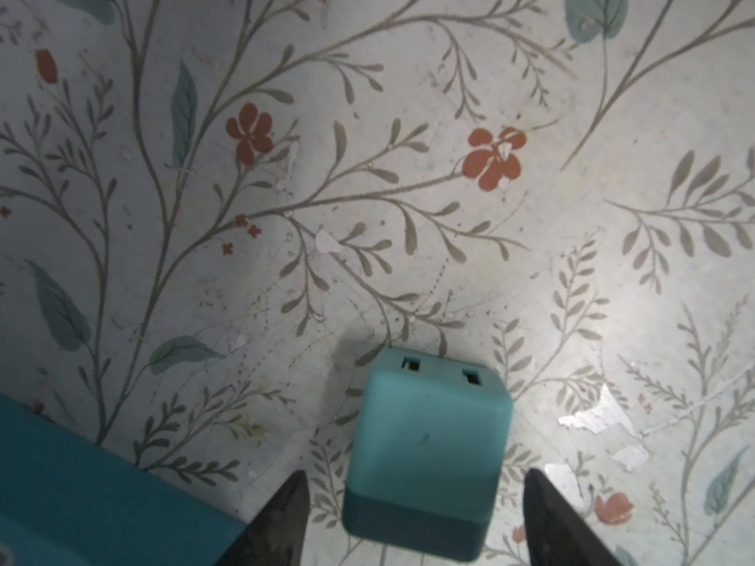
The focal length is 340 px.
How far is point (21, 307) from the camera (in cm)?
11.8
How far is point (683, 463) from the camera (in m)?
0.11
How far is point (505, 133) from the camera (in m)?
0.10
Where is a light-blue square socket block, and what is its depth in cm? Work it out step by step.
Position in the image: (438, 407)
Endpoints: (355, 438), (499, 469)
Apparent size = √((499 − 355)² + (469 − 438)²) = 147 px
True size ≈ 3.9 cm
Distance from the camera = focal length × true size ÷ apparent size = 340 × 3.9 ÷ 147 = 9.0 cm
